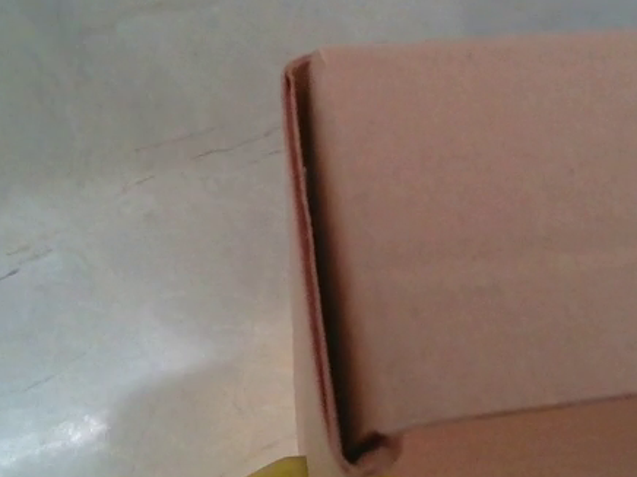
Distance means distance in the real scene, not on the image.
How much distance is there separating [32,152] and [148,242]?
1.21 inches

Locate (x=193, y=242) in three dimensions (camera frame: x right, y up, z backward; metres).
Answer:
(-0.030, -0.001, -0.139)

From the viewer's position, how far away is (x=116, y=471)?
14.7 centimetres

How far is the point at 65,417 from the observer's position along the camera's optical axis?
5.40 inches

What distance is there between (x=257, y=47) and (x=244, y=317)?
67 millimetres

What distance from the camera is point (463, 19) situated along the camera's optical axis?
0.153 meters

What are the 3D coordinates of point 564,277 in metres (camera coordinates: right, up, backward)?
(0.030, -0.005, -0.069)

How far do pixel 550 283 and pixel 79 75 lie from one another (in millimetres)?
99

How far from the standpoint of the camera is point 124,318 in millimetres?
137

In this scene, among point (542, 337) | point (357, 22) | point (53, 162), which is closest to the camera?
point (542, 337)

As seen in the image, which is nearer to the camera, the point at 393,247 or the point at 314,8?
the point at 393,247

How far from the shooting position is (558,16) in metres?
0.168

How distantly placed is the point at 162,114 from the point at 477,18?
3.41 inches

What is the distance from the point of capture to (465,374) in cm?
6.2

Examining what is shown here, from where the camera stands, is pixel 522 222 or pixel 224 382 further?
pixel 224 382

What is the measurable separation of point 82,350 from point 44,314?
0.042 feet

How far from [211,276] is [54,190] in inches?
1.62

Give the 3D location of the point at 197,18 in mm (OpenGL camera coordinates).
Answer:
(-26, 47, -125)

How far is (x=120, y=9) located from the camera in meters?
0.118

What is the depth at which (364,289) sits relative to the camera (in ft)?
0.213

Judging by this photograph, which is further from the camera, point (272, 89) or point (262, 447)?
point (262, 447)

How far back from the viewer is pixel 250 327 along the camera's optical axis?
153 mm

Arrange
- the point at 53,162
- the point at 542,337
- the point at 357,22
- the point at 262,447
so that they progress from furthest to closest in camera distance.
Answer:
the point at 262,447, the point at 357,22, the point at 53,162, the point at 542,337
